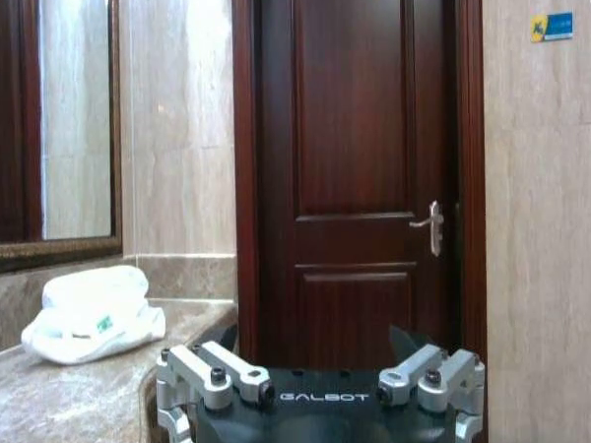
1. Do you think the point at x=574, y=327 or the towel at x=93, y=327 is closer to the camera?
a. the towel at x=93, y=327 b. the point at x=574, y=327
a
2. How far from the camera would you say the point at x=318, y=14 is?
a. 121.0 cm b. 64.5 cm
a
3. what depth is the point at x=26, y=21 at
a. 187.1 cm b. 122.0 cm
b
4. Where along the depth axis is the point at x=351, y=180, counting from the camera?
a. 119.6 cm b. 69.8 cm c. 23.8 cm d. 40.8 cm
a
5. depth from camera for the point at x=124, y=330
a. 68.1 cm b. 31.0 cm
a
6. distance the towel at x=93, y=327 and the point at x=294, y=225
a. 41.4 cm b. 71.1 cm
b
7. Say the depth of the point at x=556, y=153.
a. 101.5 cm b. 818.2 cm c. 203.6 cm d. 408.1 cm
a
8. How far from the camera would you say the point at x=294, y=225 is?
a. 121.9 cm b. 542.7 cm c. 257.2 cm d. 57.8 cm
a
